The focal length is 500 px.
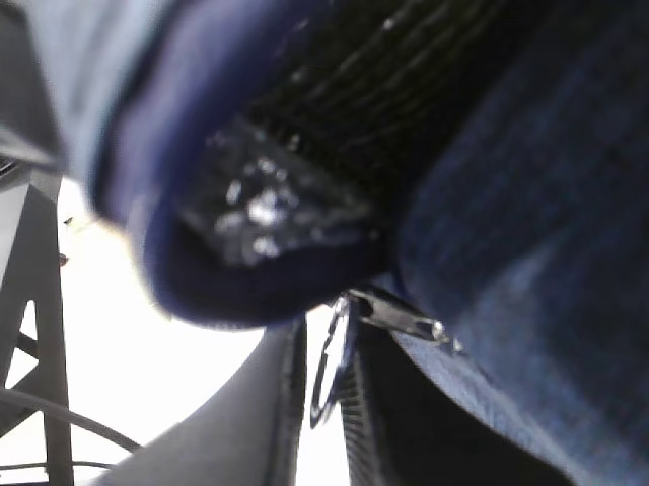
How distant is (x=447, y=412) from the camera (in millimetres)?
73

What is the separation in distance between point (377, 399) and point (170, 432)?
0.100 feet

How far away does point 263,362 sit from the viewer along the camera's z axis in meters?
0.088

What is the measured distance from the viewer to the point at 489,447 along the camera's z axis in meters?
0.063

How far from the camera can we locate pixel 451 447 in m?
0.063

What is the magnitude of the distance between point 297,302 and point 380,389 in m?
0.019

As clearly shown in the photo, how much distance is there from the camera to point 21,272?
35.3cm

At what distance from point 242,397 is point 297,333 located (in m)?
0.023

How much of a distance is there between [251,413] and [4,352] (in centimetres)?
35.3

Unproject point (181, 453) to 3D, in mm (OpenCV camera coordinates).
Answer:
(-18, 28, 62)

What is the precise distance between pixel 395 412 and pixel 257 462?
0.87 inches

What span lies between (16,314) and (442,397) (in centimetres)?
36.5

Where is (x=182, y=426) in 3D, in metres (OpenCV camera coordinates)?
(-0.020, 0.028, 0.070)

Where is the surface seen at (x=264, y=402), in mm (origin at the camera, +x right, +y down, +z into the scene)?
(-9, 27, 76)

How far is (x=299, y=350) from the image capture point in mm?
96

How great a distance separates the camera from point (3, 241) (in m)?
0.349

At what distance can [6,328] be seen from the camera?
1.143 feet

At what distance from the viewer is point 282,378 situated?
0.274 feet
